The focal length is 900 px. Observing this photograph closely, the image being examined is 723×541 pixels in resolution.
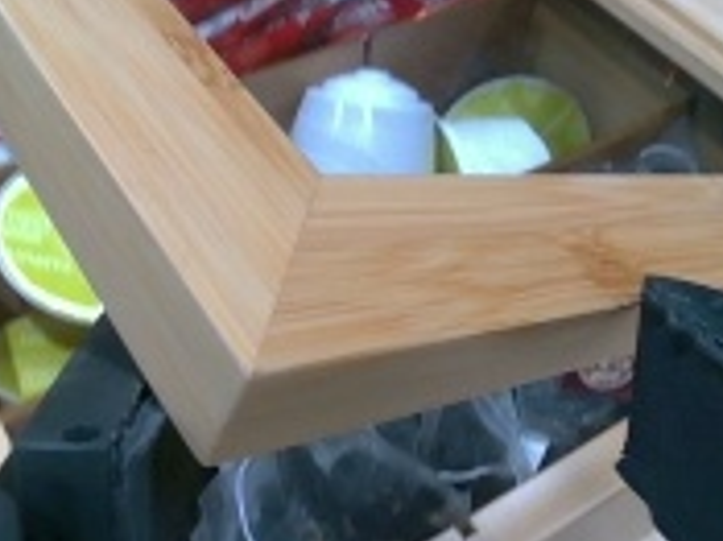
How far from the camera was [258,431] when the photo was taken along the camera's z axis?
0.257 ft

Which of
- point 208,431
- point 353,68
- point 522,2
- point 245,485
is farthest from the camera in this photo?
point 522,2

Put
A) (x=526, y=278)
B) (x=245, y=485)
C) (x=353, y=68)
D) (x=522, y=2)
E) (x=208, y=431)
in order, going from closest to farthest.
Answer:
(x=208, y=431)
(x=526, y=278)
(x=245, y=485)
(x=353, y=68)
(x=522, y=2)

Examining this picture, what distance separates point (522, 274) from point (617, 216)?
0.047m

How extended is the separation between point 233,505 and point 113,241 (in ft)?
0.364

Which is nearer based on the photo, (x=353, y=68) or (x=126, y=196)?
(x=126, y=196)

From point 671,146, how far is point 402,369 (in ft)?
0.611

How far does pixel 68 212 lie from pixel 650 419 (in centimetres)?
6.3

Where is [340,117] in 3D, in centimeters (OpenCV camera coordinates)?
(-0.6, -4.2, 24.9)

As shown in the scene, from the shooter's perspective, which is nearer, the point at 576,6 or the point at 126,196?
the point at 126,196

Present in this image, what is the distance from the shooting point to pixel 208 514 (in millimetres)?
182

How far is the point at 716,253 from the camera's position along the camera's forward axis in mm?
154

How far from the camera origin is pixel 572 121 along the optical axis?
0.288m

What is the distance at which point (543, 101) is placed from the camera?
0.932 feet

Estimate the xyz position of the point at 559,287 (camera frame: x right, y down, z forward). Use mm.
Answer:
(23, 2, 107)

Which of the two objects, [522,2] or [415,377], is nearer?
[415,377]

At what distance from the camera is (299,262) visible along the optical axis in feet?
0.282

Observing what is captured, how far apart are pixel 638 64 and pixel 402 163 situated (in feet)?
0.272

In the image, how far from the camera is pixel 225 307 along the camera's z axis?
77 mm

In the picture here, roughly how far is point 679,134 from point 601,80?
0.040 metres

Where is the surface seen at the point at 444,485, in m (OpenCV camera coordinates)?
(0.018, 0.046, 0.193)

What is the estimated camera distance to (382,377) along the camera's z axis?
0.277 feet

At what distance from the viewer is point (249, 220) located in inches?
3.44
